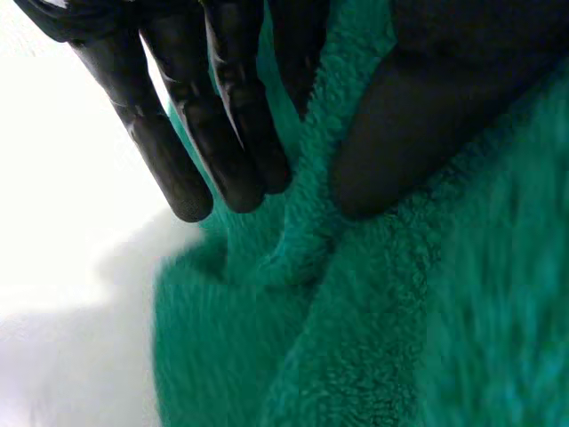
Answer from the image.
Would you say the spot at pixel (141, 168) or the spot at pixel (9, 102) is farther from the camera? spot at pixel (9, 102)
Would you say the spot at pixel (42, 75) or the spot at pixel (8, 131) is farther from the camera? spot at pixel (42, 75)
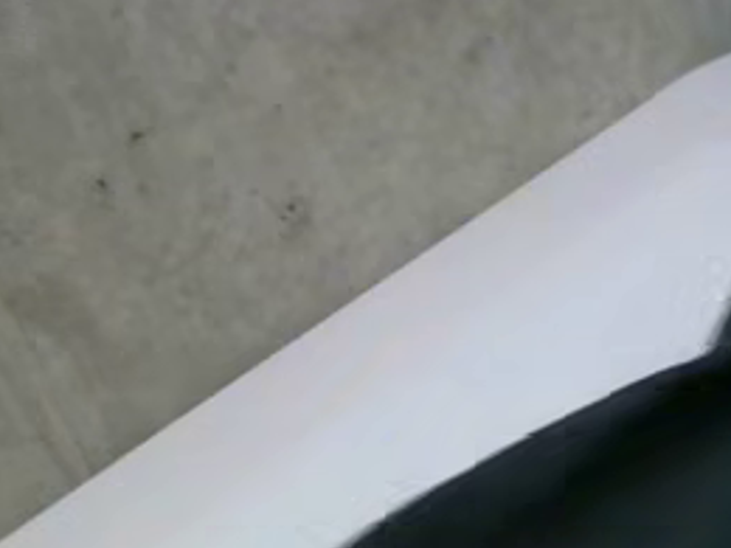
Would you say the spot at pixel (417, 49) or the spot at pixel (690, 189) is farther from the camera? spot at pixel (417, 49)
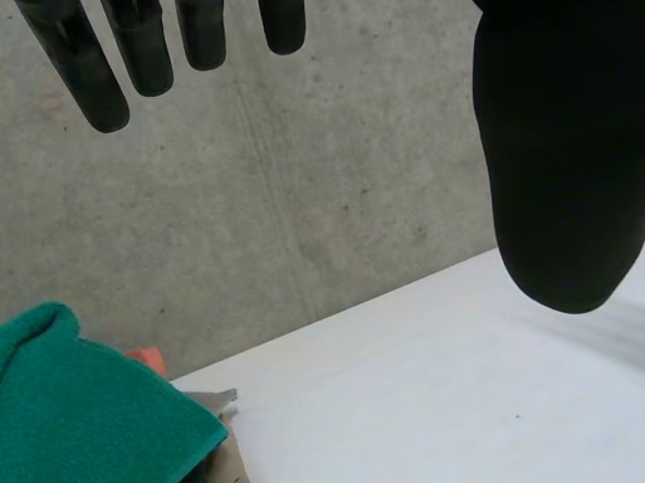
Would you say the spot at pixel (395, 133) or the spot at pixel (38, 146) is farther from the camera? spot at pixel (395, 133)
